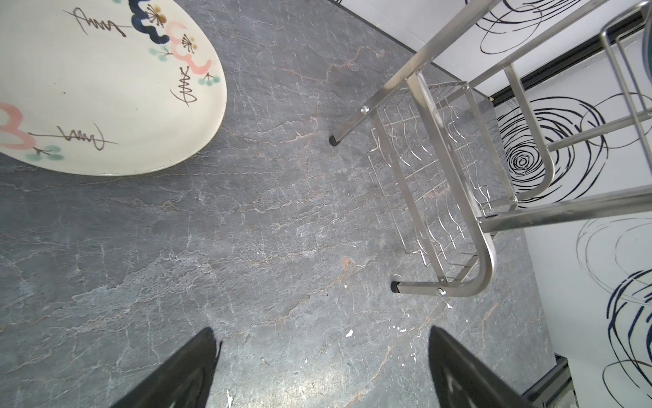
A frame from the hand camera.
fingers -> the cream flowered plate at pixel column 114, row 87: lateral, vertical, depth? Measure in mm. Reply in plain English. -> Head 192 mm left, 86 mm up and 178 mm forward.
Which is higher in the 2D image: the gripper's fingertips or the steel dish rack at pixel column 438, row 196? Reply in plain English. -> In the 2D image, the steel dish rack at pixel column 438, row 196 appears higher than the gripper's fingertips.
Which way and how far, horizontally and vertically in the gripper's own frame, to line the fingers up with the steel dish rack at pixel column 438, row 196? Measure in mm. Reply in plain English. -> To center the steel dish rack at pixel column 438, row 196 on the tool axis, the gripper moves 236 mm right and 101 mm down.
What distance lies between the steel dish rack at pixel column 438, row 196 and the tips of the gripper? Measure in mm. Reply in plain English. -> I'd put it at 441 mm.
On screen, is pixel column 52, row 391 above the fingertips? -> No.
